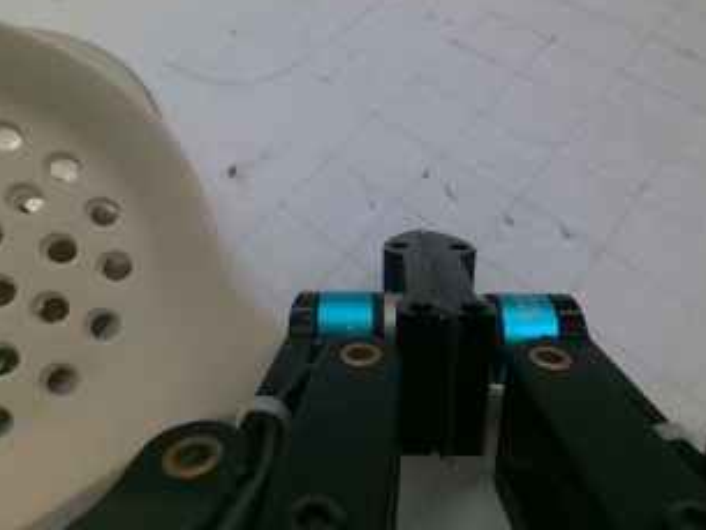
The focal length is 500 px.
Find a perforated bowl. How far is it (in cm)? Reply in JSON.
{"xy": [79, 334], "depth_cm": 9.2}
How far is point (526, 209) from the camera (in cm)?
12.8
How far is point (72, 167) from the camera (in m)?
0.100
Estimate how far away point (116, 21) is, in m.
0.170
